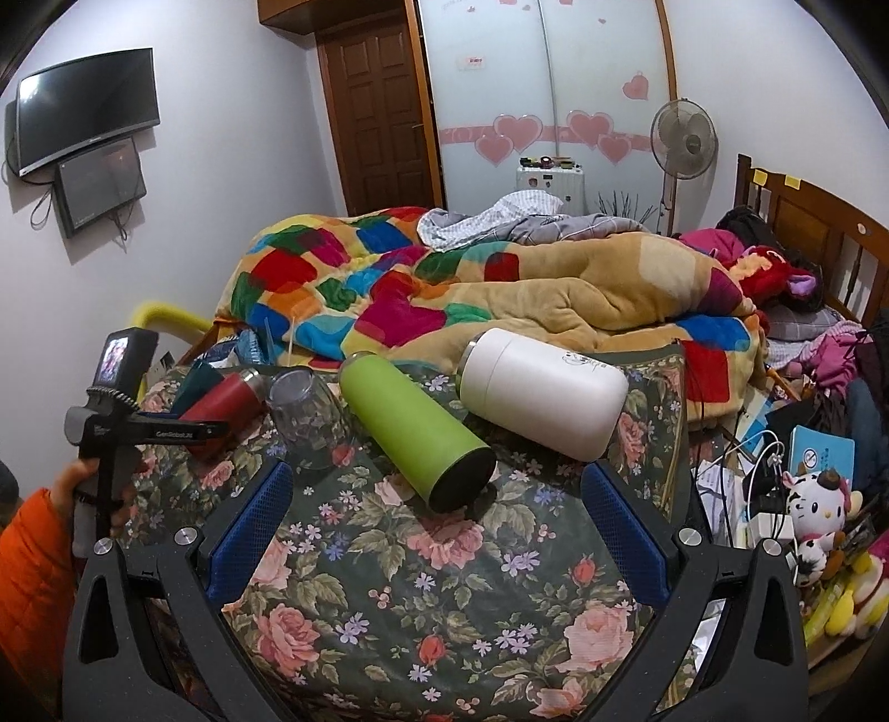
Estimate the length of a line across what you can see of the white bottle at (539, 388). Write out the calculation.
True size: about 7.9 cm
Endpoints: (521, 435), (556, 346)
Size in pixels = sqrt((556 - 521)^2 + (435 - 346)^2) = 96 px
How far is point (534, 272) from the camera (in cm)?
68.9
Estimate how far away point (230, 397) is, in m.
0.35
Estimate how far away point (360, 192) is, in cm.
264.1
